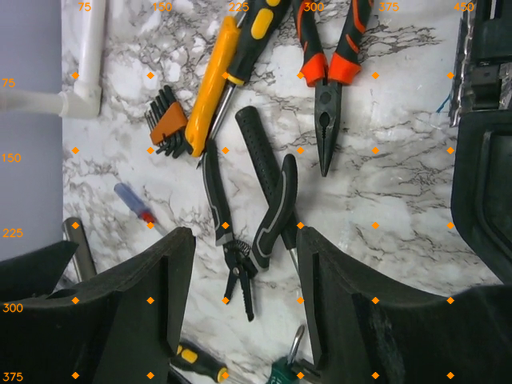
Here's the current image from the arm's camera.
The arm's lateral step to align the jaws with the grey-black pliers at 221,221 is 2.8 centimetres left.
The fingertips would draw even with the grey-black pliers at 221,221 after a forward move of 9.3 centimetres.
